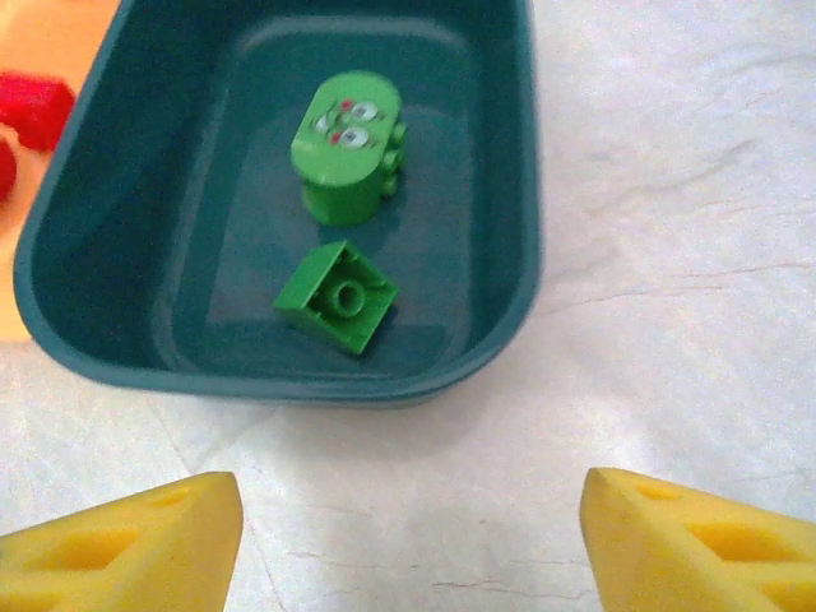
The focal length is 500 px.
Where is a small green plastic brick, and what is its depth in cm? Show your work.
Position in the image: (338, 298)
Opposite edges: (297, 269), (381, 321)
Apparent size = sqrt((381 - 297)**2 + (321 - 269)**2) = 99 px
Physical size ~ 3.9 cm
Distance = focal length * physical size / apparent size = 500 * 3.9 / 99 = 19.7 cm
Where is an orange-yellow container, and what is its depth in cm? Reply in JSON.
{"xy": [49, 37], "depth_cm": 29.4}
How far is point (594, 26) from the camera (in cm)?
28.1
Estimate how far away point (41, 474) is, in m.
0.195
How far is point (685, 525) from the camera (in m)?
0.068
